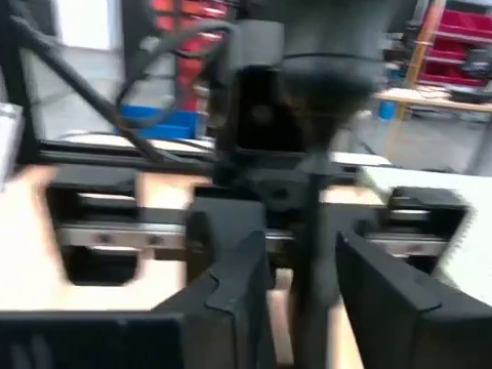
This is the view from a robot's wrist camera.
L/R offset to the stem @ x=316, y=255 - 0.006 metres to the right
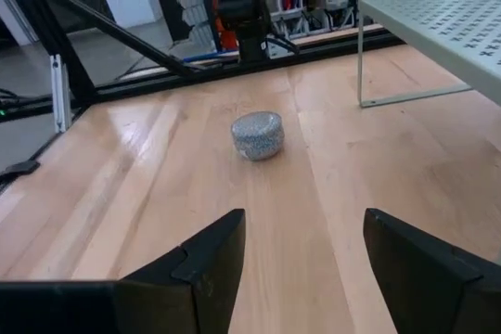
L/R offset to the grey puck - 0.030 metres to the left
